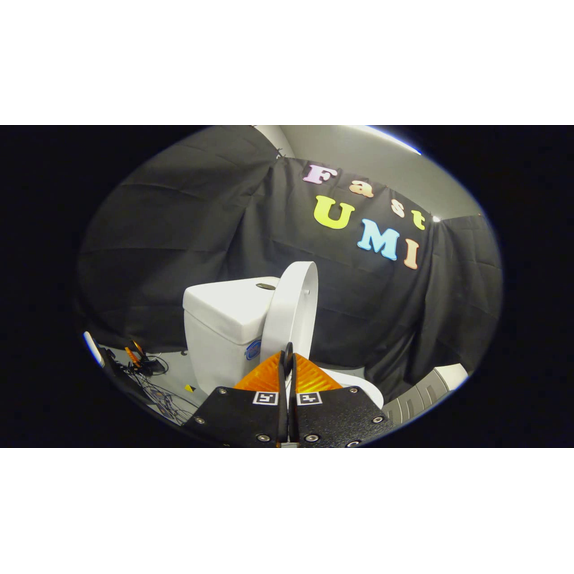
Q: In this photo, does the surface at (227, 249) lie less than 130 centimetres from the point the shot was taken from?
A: yes
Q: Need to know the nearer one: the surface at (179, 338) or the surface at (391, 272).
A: The surface at (179, 338), I think.
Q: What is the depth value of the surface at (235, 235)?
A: I'd estimate 92.0 centimetres.
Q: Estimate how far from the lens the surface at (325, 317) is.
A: That's 100.7 centimetres.
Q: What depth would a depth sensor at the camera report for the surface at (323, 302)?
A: It's about 100.1 centimetres away.
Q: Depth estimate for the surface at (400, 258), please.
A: Approximately 94.0 centimetres.
